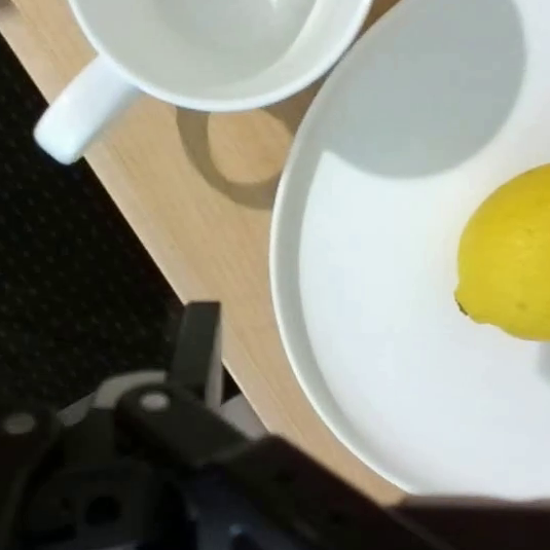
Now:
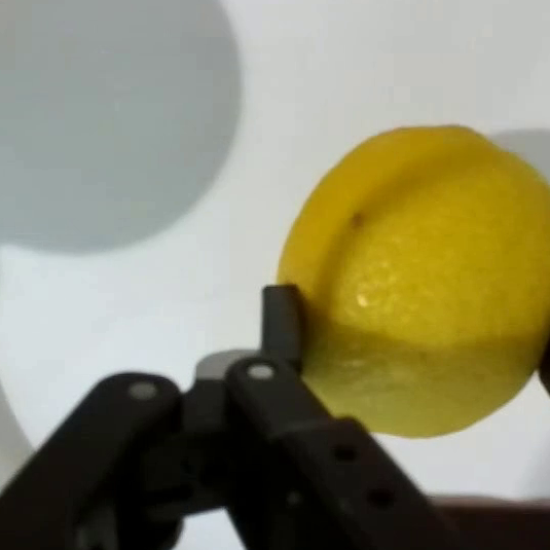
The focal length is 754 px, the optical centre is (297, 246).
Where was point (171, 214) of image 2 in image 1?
[442, 172]
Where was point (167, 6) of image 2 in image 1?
[494, 39]
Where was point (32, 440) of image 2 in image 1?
[303, 290]
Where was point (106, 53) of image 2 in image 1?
[445, 57]
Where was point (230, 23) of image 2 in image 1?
[528, 62]
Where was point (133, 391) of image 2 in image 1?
on the gripper
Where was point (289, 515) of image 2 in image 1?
on the gripper
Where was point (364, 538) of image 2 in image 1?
on the gripper
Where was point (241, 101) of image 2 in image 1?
[514, 113]
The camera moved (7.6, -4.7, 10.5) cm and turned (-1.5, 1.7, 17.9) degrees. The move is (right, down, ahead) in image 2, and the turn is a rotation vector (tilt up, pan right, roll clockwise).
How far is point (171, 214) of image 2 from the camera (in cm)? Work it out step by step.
Match in image 1: (442, 172)
Lens distortion: small
With the camera's turn undone = (442, 172) rotated by (1.5, -1.7, -17.9) degrees = (387, 115)
Shift in x = 387 − 171 = 216 px
Pixels from centre = 387 − 297 = 90 px
Depth = (focal length × move right − pixels from centre × move ahead) ÷ shift = (754 × 7.6 − 90 × 10.5) ÷ 216 = (5730.4 − 945) ÷ 216 = 4785.4 ÷ 216 = 22.2 cm
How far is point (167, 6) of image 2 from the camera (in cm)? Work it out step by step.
Match in image 1: (494, 39)
Lens distortion: small
With the camera's turn undone = (494, 39) rotated by (1.5, -1.7, -17.9) degrees = (396, -28)
Shift in x = 396 − 167 = 229 px
Pixels from centre = 396 − 297 = 99 px
Depth = (focal length × move right − pixels from centre × move ahead) ÷ shift = (754 × 7.6 − 99 × 10.5) ÷ 229 = (5730.4 − 1039.5) ÷ 229 = 4690.9 ÷ 229 = 20.5 cm
